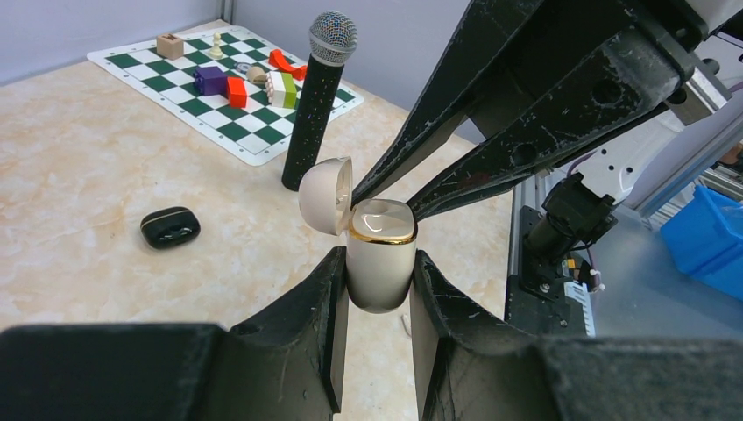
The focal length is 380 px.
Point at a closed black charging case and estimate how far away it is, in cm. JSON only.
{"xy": [170, 226], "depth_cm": 39.1}
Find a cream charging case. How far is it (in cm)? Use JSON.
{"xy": [383, 230], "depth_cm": 11.4}
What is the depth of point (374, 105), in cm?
76.6
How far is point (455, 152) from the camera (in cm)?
74.7
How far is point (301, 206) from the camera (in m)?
0.116
